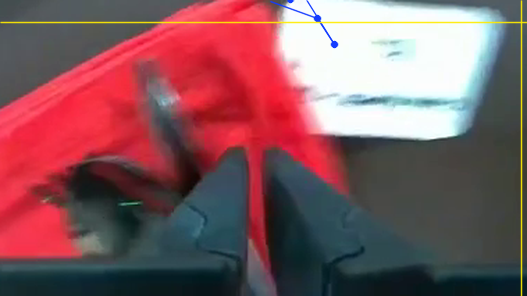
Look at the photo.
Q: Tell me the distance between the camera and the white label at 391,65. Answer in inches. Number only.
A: 4.8
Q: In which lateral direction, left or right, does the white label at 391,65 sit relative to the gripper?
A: right
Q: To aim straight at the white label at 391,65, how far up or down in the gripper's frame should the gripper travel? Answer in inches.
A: up 0.8
